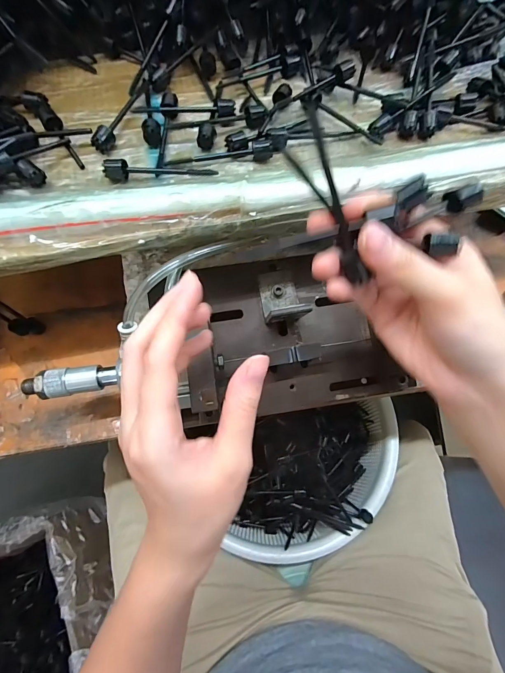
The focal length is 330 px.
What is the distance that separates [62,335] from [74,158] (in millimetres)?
180

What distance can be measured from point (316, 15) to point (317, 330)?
312 millimetres

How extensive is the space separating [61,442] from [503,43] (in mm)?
579

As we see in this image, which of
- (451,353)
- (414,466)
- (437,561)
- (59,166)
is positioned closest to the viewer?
(451,353)

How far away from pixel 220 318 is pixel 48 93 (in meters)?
0.257

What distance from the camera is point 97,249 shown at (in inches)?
9.51

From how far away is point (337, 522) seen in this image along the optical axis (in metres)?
0.453

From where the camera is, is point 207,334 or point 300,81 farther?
point 300,81

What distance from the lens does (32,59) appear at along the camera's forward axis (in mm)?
282

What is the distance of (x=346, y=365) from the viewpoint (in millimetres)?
325

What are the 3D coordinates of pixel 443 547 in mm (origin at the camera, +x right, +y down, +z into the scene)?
(249, 276, 431)

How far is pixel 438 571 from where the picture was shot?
407 mm

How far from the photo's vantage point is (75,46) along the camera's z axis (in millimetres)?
310

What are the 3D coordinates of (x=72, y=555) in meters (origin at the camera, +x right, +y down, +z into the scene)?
(-0.278, 0.339, 0.510)

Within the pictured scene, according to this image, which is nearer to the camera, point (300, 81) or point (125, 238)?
point (125, 238)

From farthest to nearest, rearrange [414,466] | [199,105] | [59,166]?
1. [414,466]
2. [199,105]
3. [59,166]

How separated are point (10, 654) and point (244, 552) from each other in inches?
18.30

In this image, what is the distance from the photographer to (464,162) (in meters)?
0.267

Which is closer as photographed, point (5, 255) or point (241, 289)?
point (5, 255)

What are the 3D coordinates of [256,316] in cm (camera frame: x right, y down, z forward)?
(0.4, -1.9, 32.1)

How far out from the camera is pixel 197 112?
293mm

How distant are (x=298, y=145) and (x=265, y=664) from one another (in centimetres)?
47.6

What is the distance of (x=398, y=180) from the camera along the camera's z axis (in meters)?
0.254
